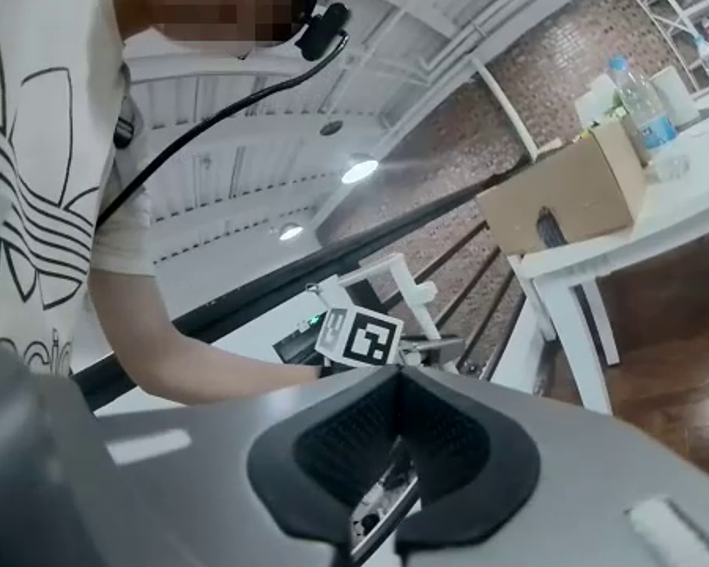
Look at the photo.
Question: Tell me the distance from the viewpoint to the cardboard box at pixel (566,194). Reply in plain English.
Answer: The depth at the cardboard box at pixel (566,194) is 0.24 m.

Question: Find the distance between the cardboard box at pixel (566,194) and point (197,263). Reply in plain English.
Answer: The distance from the cardboard box at pixel (566,194) to point (197,263) is 4.99 m.

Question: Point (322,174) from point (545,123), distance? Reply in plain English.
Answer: The straight-line distance between point (322,174) and point (545,123) is 3.48 m.

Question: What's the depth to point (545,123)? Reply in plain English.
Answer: The depth at point (545,123) is 1.63 m.

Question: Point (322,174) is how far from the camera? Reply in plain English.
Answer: Measured from the camera, point (322,174) is 3.98 m away.

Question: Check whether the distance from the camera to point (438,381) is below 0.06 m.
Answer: No

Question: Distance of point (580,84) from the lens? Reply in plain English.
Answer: Along the camera's viewing axis, point (580,84) is 1.17 m out.

